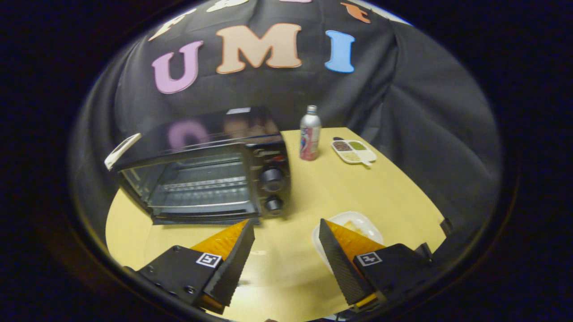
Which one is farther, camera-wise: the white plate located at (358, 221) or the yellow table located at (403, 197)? yellow table
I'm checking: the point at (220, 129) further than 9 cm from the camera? Yep
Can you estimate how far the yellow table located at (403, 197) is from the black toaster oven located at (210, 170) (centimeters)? 57
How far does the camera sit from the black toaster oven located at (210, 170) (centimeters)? 38
